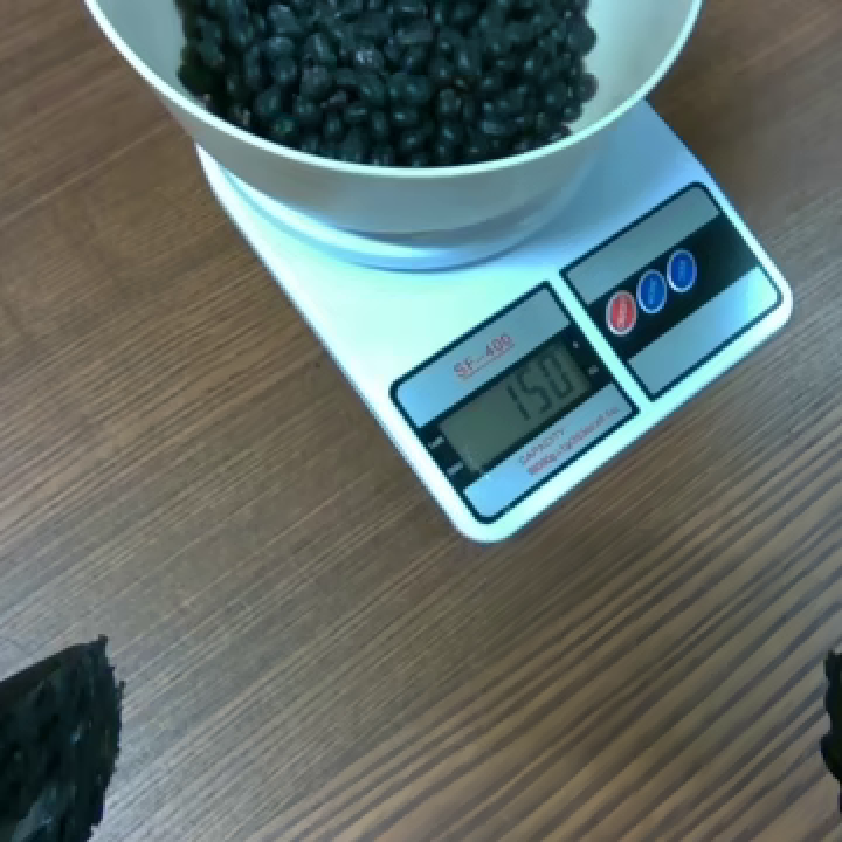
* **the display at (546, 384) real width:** 2.0 centimeters
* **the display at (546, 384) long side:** 5.0 centimeters
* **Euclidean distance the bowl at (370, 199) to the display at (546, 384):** 9.6 centimeters
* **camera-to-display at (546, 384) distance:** 25.5 centimeters
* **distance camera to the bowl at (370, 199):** 18.2 centimeters
